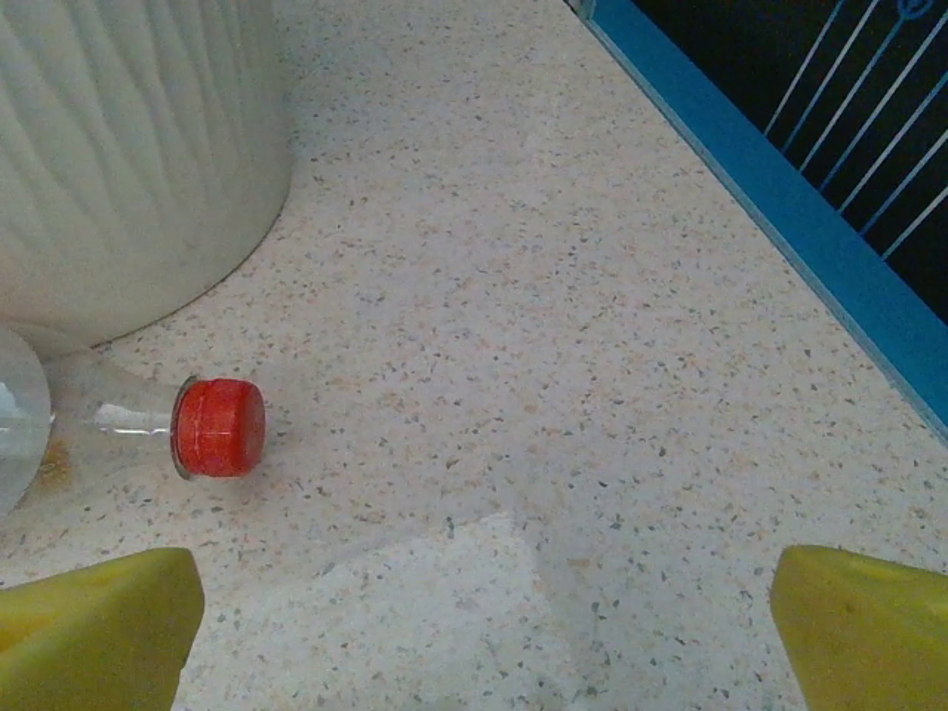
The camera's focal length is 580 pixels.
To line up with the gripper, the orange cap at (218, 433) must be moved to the right in this image.
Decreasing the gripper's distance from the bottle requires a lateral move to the left.
